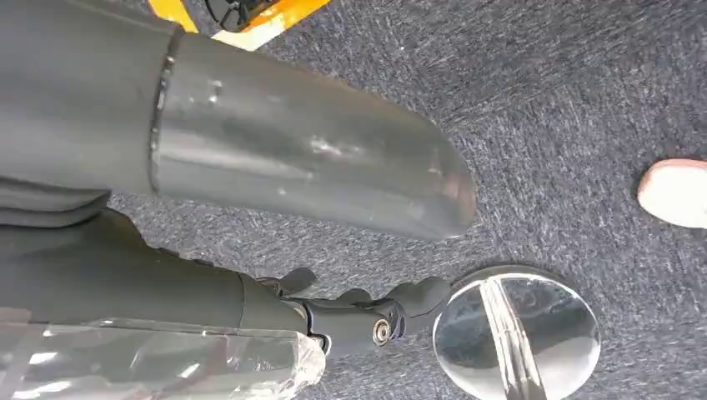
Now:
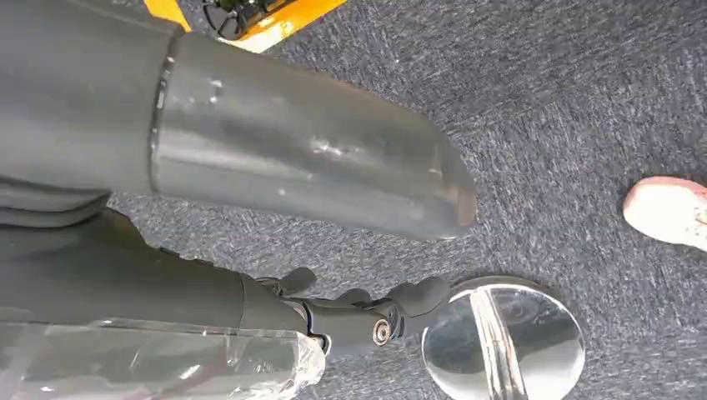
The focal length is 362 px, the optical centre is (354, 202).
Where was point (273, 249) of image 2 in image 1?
[280, 244]
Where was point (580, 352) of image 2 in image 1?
[596, 341]
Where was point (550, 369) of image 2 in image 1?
[565, 360]
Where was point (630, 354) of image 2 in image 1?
[647, 343]
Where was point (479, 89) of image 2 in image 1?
[487, 74]
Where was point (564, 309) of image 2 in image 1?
[578, 298]
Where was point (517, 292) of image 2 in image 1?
[529, 281]
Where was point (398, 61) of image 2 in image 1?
[403, 48]
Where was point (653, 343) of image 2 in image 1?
[670, 331]
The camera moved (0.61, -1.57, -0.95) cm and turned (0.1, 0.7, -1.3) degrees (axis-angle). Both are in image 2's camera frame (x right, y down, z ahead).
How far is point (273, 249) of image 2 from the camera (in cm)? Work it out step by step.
Same point in image 1: (280, 244)
Lens distortion: small
With the camera's turn undone = (280, 244) rotated by (-0.1, -0.7, 1.3) degrees = (274, 243)
Parallax in y = 243 - 249 = -6 px, too small to triangulate
Depth ~ 80.1 cm
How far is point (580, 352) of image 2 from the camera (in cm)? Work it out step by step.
Same point in image 1: (596, 341)
Lens distortion: small
With the camera's turn undone = (596, 341) rotated by (-0.1, -0.7, 1.3) degrees = (587, 346)
Parallax in x = 587 - 580 = 7 px, too small to triangulate
Depth ~ 71.1 cm
